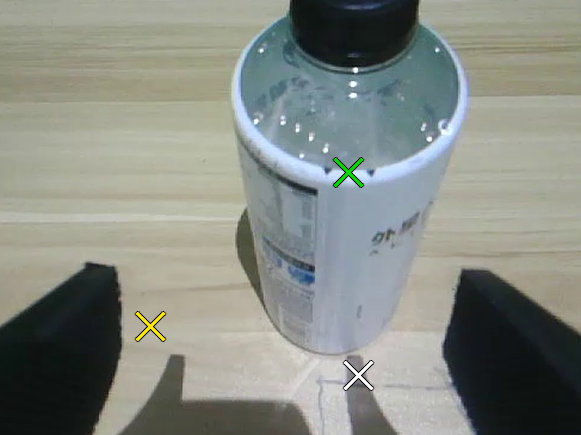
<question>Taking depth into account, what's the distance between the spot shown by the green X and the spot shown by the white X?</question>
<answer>15.2 cm</answer>
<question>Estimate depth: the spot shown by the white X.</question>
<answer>27.0 cm</answer>
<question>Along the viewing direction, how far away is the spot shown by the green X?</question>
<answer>14.3 cm</answer>
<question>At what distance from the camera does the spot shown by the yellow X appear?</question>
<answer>28.4 cm</answer>
